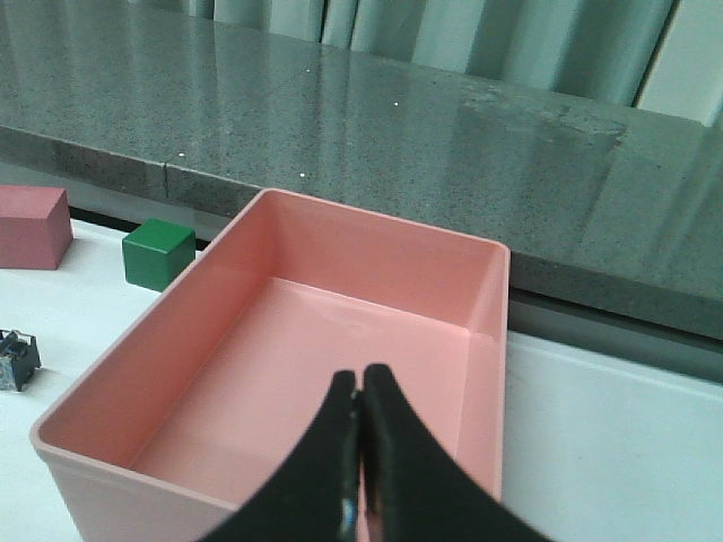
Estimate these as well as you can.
The distance between the lens and the point at (x=550, y=274) is fifty-two centimetres.
The extra depth of the point at (x=406, y=331) over the point at (x=311, y=436) is forty-five centimetres.
Given the point at (x=339, y=110) and the point at (x=428, y=36), the farther one from the lens is the point at (x=428, y=36).
The estimated distance from the point at (x=406, y=331) to the point at (x=311, y=436) is forty-six centimetres.
Comparing how far the point at (x=384, y=50) and the point at (x=268, y=263) are from the camera, the farther is the point at (x=384, y=50).
